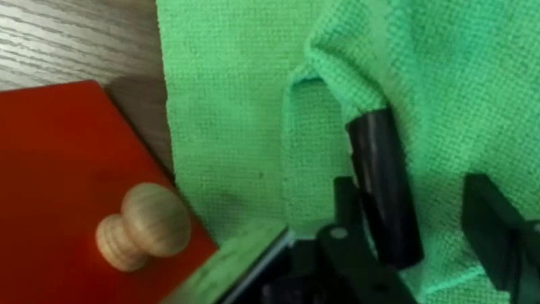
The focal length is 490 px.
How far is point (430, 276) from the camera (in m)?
0.171
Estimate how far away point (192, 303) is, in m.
0.097
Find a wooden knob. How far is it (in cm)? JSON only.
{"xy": [155, 222], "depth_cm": 14.1}
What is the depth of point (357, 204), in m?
0.145
